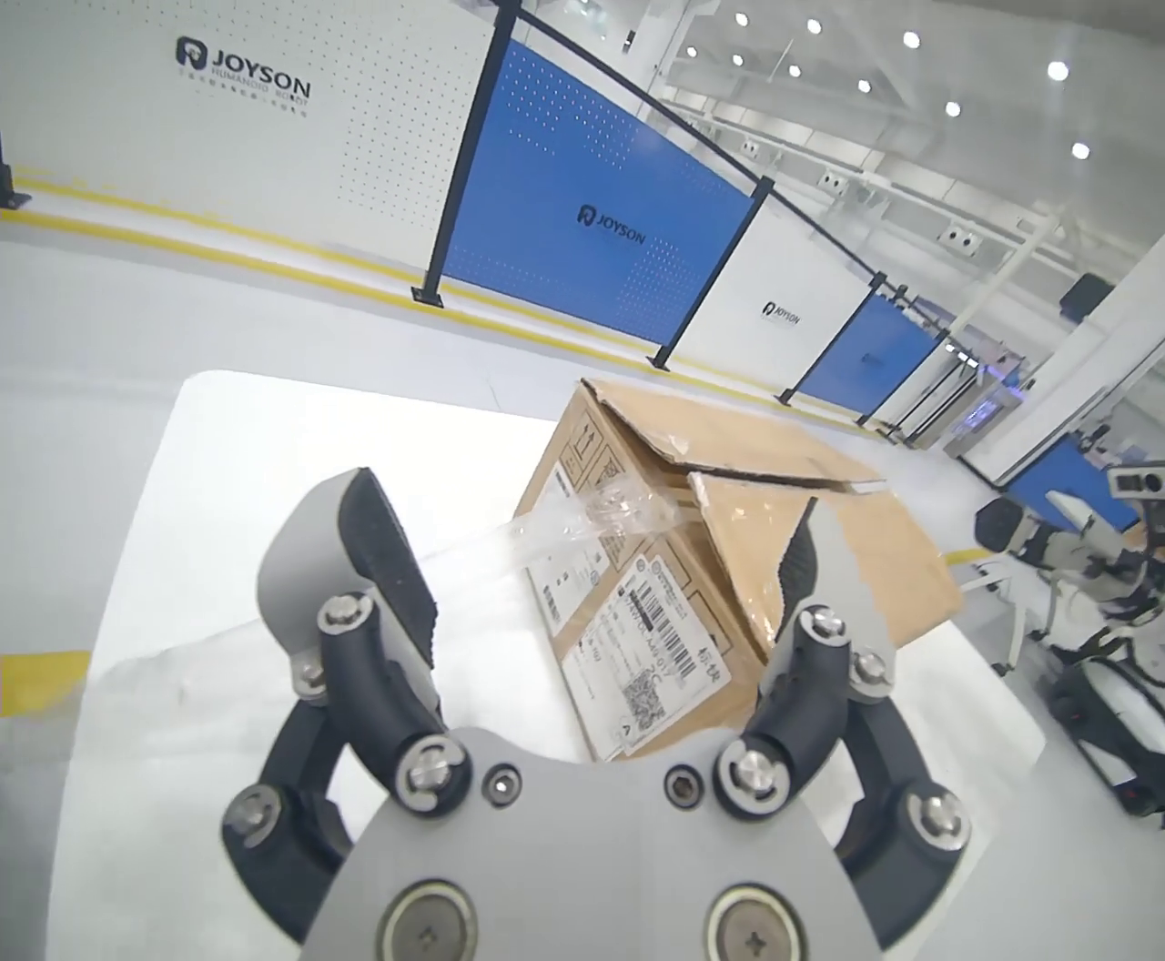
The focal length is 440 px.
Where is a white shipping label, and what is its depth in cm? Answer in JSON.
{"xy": [644, 662], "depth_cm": 25.0}
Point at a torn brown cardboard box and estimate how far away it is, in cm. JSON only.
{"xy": [661, 625], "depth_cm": 24.1}
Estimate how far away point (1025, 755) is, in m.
0.53
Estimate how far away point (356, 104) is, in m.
1.46
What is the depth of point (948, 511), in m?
3.41
